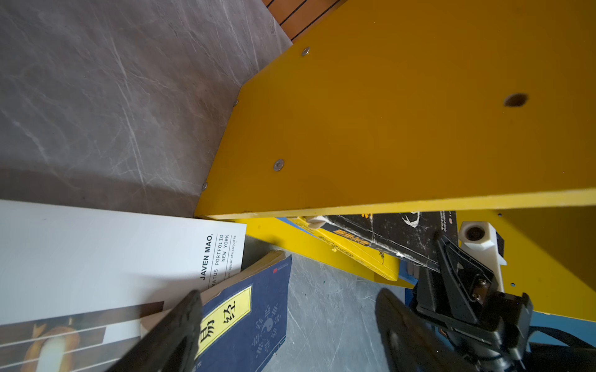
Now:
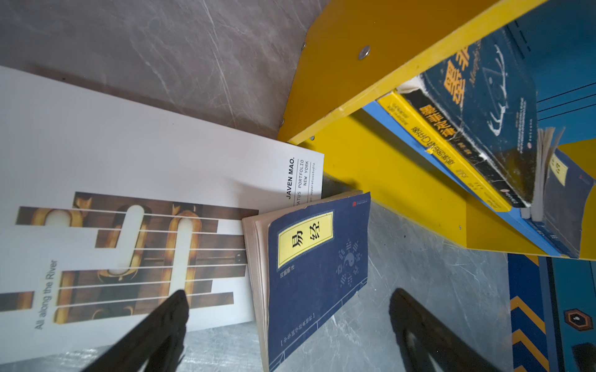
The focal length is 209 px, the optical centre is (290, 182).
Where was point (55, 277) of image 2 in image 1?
out of view
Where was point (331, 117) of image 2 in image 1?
[247, 215]
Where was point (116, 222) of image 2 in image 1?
out of view
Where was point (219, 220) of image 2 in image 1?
[107, 327]
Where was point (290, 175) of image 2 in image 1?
[206, 253]
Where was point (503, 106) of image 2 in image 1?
hidden
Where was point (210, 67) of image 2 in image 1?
[116, 126]
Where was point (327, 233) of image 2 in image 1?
[244, 308]
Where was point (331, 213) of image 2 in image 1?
[249, 288]
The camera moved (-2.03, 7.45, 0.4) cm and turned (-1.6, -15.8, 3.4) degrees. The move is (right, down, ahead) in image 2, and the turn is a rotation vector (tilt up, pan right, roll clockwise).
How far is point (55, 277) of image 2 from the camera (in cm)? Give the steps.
Match in image 1: out of view, so can't triangulate
Depth ≈ 14.1 cm
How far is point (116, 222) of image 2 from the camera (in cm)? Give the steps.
Match in image 1: out of view, so can't triangulate
Depth ≈ 15.8 cm
